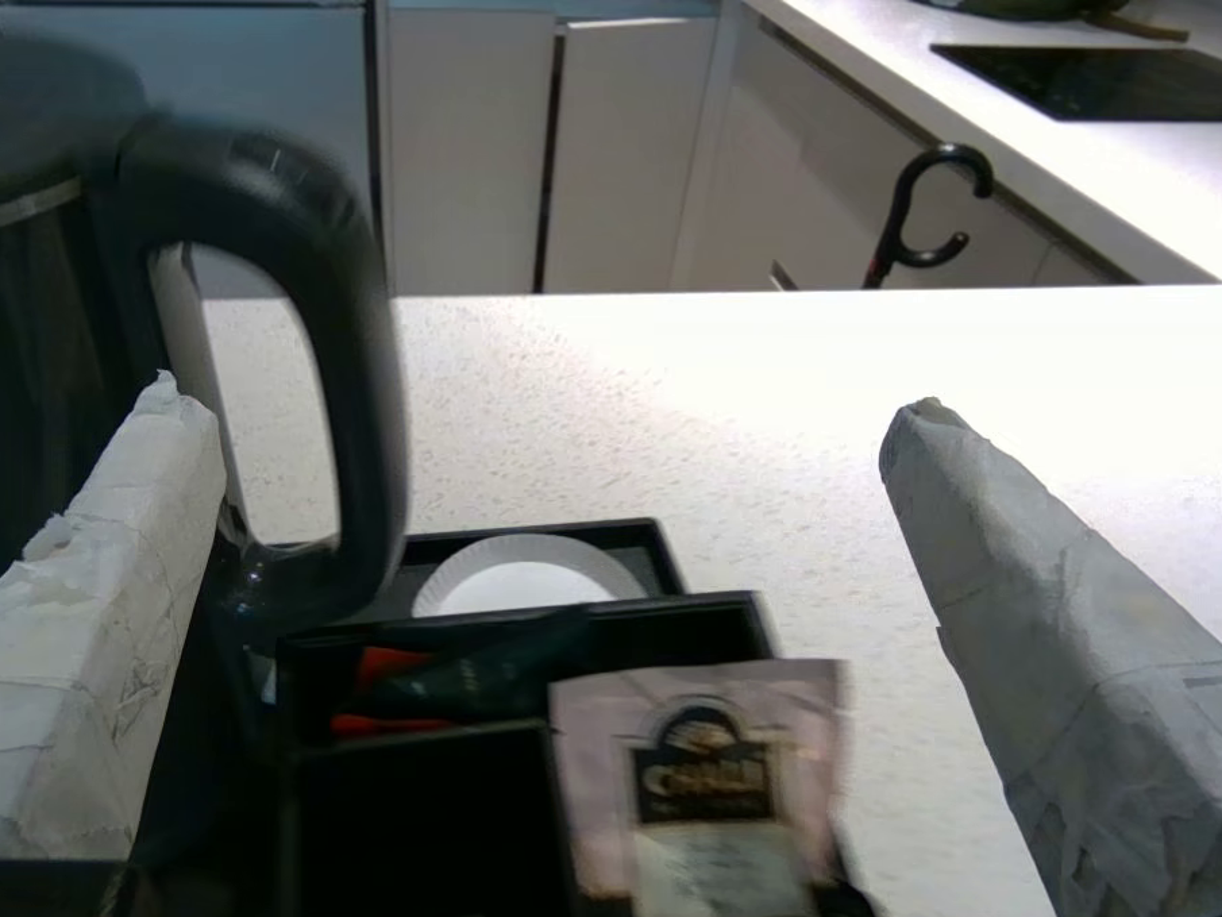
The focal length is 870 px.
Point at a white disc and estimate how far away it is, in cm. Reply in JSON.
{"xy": [520, 581], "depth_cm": 40.8}
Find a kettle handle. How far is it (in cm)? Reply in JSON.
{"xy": [351, 405], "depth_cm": 21.5}
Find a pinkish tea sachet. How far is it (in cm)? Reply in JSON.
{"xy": [697, 796], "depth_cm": 25.9}
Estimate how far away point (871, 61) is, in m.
1.204
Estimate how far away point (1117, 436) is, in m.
0.532
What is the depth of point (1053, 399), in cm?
55.9
